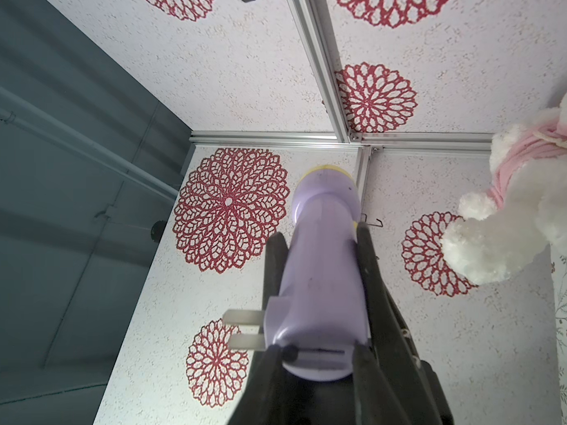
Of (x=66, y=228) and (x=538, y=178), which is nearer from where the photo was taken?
(x=538, y=178)

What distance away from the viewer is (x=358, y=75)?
0.520 metres

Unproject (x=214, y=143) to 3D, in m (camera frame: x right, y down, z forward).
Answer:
(-0.213, -0.209, 0.912)

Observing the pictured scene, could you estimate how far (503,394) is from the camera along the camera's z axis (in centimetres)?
43.6

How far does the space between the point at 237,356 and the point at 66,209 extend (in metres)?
2.475

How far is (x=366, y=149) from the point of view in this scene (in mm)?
668

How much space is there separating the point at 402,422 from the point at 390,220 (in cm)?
59.5

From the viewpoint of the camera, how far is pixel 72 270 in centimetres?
257.1

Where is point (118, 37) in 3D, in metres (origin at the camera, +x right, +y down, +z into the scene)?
(-0.344, -0.348, 0.627)

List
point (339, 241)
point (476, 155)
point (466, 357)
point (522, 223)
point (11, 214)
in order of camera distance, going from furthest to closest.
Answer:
point (11, 214), point (476, 155), point (466, 357), point (522, 223), point (339, 241)

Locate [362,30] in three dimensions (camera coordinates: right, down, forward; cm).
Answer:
(13.4, -28.3, 43.6)

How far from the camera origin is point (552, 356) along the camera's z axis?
419 mm

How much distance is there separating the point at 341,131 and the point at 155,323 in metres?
0.674

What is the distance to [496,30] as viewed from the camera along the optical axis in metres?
0.366

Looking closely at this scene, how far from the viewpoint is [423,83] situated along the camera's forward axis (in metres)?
0.491

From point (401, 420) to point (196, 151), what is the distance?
963 millimetres

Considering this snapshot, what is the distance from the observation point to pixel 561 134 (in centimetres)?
29.9

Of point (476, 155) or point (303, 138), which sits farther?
point (303, 138)

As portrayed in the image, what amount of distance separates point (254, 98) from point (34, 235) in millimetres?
2454

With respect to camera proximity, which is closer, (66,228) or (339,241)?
(339,241)

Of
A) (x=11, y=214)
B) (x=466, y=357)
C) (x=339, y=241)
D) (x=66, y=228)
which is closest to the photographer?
(x=339, y=241)

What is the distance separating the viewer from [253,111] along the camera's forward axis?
73.6 centimetres
